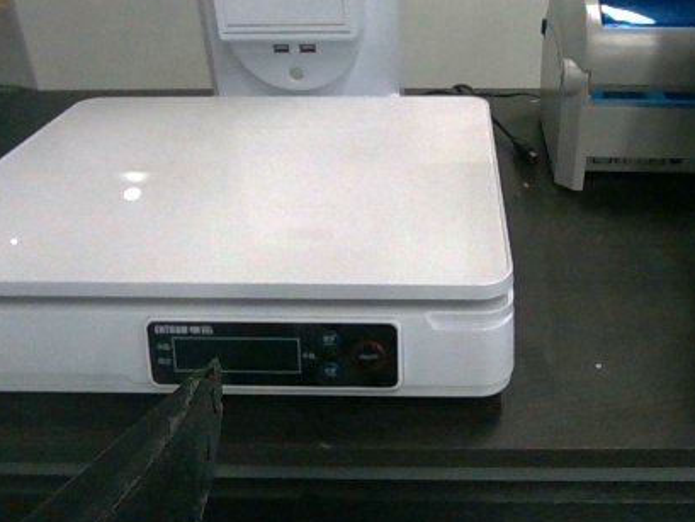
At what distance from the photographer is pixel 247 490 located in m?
0.380

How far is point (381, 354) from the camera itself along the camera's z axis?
37.4 cm

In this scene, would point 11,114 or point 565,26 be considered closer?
point 565,26

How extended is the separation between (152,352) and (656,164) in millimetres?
454

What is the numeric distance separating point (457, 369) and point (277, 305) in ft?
0.341

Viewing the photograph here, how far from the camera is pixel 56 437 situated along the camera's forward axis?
0.397 meters

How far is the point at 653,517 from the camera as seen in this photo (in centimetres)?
37.6

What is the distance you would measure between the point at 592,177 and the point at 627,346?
0.242 m

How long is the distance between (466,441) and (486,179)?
178mm

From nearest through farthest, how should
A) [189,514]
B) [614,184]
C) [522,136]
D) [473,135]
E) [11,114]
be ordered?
[189,514], [473,135], [614,184], [522,136], [11,114]

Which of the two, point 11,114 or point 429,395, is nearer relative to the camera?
point 429,395

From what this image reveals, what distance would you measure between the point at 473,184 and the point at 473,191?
1.2 centimetres

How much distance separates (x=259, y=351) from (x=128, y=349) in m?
0.071

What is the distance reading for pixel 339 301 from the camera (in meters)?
0.365

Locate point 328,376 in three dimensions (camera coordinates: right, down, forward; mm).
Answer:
(-9, 63, 381)

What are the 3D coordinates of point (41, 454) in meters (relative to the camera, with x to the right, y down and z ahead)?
(-0.158, 0.101, 0.389)

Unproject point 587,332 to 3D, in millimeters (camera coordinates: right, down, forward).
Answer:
(159, 48, 445)

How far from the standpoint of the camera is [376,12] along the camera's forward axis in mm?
615

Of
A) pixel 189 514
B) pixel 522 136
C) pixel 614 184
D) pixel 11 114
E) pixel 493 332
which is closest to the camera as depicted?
pixel 189 514

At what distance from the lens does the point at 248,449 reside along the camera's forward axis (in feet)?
1.242

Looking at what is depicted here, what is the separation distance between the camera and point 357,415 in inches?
15.47

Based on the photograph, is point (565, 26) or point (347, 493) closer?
point (347, 493)

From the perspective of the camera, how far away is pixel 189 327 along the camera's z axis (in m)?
0.376
